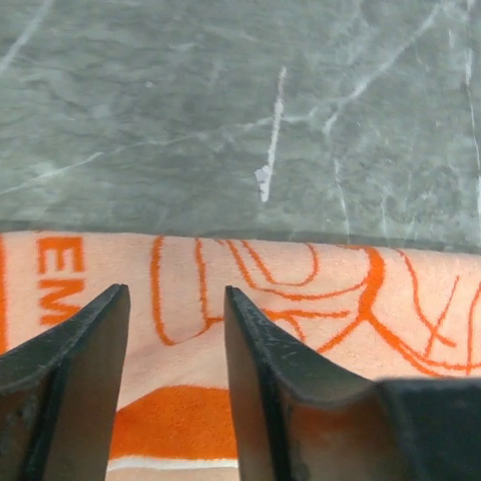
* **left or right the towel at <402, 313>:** Right.
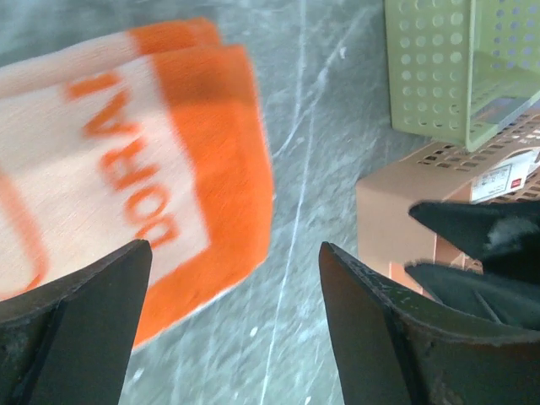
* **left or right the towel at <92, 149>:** Left.
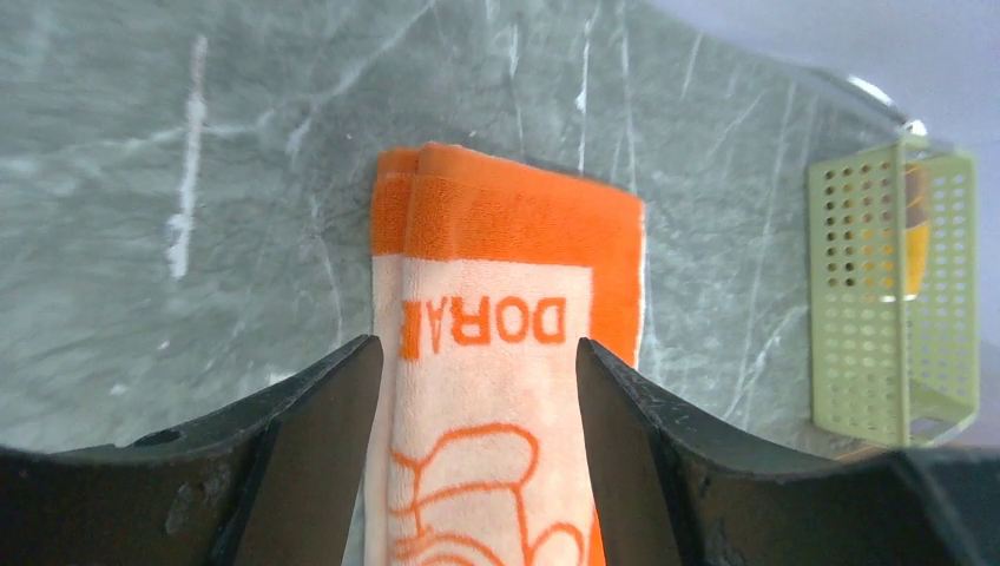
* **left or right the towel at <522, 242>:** Right.
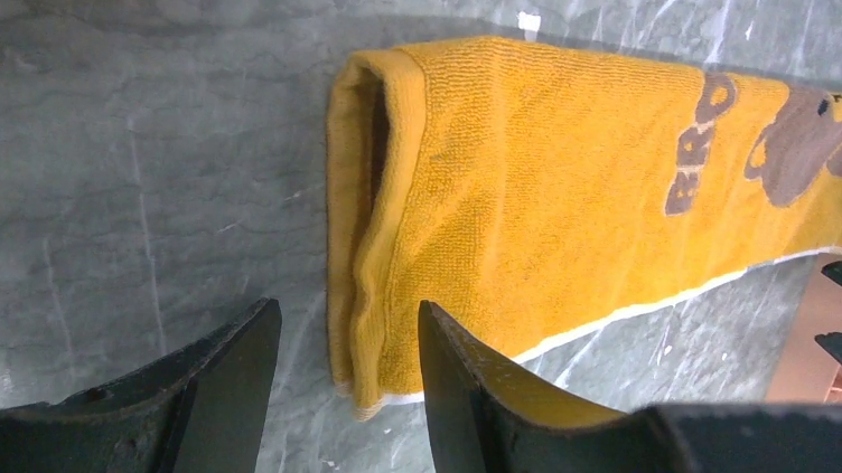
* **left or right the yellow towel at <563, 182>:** Right.
